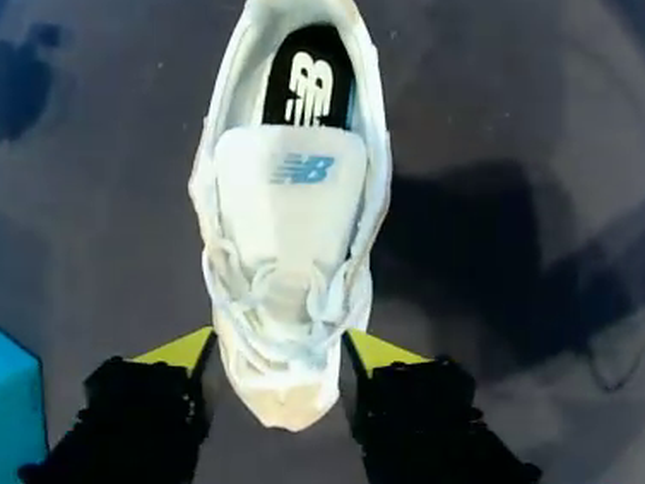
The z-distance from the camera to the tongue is 0.169 m.
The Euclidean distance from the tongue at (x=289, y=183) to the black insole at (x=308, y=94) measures 0.069 m.
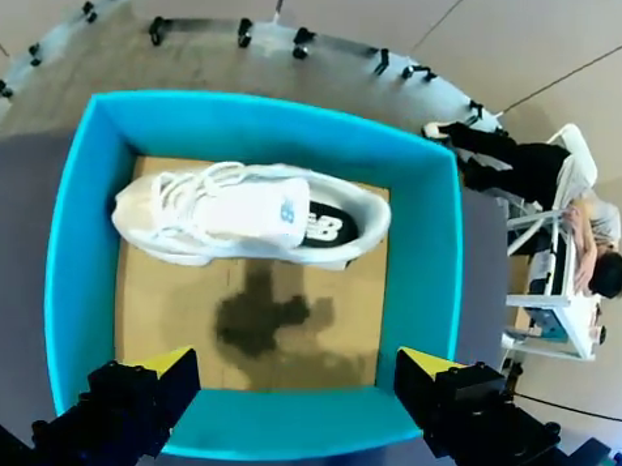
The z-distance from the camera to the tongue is 0.235 m.
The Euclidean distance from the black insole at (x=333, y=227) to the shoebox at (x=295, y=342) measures 0.149 m.
